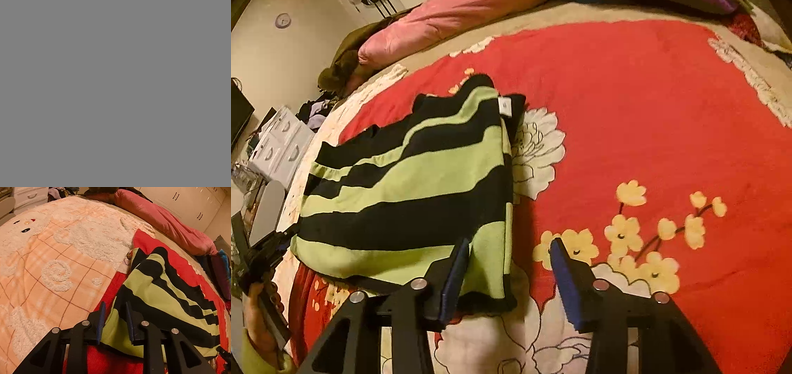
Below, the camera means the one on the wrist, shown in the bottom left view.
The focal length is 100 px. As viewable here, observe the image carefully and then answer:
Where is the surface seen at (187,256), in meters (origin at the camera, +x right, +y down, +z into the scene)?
(0.496, -0.168, 0.540)

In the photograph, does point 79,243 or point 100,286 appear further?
point 79,243

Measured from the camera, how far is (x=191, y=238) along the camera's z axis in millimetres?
533

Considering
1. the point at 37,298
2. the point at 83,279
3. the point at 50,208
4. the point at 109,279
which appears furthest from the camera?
the point at 50,208

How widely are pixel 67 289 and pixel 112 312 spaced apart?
0.290 feet

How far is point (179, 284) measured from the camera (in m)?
0.23

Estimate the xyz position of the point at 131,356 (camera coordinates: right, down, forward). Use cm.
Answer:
(2.3, 10.9, 11.0)

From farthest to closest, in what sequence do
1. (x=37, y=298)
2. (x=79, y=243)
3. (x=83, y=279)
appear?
(x=79, y=243)
(x=83, y=279)
(x=37, y=298)

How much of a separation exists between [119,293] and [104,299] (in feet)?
0.14

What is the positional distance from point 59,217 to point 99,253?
0.24 m

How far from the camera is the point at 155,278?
16.5 cm

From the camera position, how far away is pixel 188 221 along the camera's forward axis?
1.67m

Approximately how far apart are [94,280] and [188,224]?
2.83m

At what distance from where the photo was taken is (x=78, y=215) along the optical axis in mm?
317

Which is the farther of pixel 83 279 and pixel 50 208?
pixel 50 208

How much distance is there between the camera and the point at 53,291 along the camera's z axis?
139mm

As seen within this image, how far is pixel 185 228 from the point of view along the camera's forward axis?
55.9 cm

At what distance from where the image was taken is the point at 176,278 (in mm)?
241

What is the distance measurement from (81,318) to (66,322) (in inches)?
0.96

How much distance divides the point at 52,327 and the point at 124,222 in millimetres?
468

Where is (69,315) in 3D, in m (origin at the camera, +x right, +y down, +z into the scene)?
(-0.068, 0.051, 0.129)

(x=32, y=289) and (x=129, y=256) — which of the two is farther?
(x=129, y=256)

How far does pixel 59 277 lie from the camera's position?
15.6 cm
